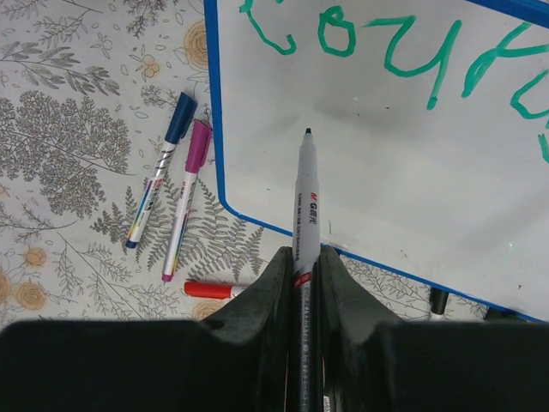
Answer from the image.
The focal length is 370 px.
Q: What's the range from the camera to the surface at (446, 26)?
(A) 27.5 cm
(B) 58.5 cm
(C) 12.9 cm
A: (C)
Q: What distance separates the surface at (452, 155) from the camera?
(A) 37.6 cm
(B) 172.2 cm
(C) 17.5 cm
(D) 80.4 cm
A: (C)
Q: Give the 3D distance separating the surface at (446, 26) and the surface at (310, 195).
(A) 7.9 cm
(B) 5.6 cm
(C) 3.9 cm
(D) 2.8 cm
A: (A)
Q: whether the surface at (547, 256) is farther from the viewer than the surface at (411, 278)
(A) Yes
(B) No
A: (B)
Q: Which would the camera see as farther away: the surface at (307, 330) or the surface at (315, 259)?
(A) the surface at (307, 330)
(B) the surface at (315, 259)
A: (B)
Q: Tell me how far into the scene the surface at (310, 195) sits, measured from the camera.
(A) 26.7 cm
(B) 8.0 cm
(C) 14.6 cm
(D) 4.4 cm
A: (C)
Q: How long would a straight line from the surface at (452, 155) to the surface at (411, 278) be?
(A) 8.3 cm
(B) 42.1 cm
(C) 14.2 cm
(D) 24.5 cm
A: (C)
